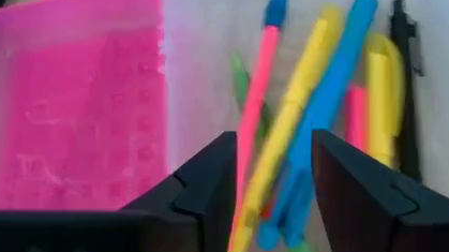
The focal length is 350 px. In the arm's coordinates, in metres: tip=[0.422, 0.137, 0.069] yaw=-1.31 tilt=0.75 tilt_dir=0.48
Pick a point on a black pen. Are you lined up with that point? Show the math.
Black pen: pixel (403, 26)
Going straight down, the gripper lands at: (288, 168)
Gap right in the picture ≈ 0.059 m
Gap up in the picture ≈ 0.068 m
Picture right, in the arm's axes = (cos(yaw), sin(yaw)) = (cos(-1.31), sin(-1.31)) = (0.258, -0.966)
Picture up, in the arm's axes = (-sin(yaw), cos(yaw)) = (0.966, 0.258)
Move = gap right * picture right + gap up * picture up = 0.059 * (0.258, -0.966) + 0.068 * (0.966, 0.258) = (0.081, -0.039) m
Target = tip + move = (0.422, 0.137) + (0.081, -0.039) = (0.503, 0.098) m
Length of the move = sqrt(0.081^2 + (-0.039)^2) = 0.090 m
Lined up (within 0.02 m)? 0.090 >= 0.02, so no
